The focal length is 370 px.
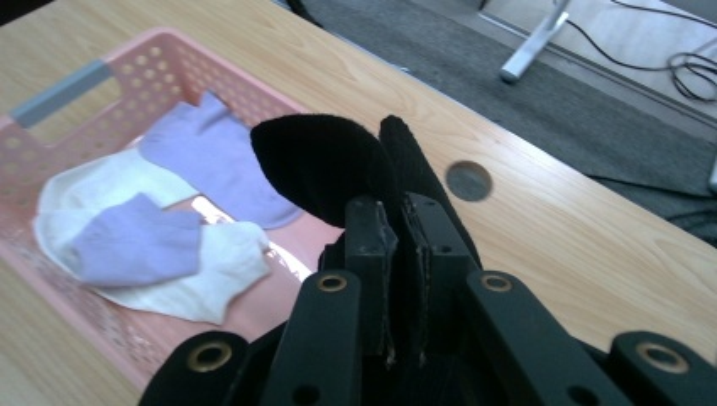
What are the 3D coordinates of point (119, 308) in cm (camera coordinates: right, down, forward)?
(-18.9, 8.4, 28.9)

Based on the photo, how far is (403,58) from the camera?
1.342 meters

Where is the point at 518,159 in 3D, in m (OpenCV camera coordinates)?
(0.172, -0.046, 0.394)

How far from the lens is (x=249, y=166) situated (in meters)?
0.356

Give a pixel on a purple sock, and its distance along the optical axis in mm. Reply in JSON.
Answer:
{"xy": [210, 159], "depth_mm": 357}

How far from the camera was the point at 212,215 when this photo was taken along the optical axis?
336mm

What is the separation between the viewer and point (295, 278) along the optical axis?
0.314 meters

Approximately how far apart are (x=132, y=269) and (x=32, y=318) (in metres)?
0.088

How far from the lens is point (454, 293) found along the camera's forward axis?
77mm

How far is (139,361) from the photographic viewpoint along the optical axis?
22.4 cm

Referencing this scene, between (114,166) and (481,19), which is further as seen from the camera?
(481,19)

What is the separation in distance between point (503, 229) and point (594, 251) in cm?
8.8

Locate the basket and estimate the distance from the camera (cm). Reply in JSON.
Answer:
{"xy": [65, 90], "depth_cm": 29.6}

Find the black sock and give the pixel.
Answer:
(317, 166)

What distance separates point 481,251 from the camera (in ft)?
1.120

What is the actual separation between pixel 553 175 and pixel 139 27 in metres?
0.515

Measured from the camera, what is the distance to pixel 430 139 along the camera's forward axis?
15.68 inches

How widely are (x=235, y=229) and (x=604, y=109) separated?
4.664 ft

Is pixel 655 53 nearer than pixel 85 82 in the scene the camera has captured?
No
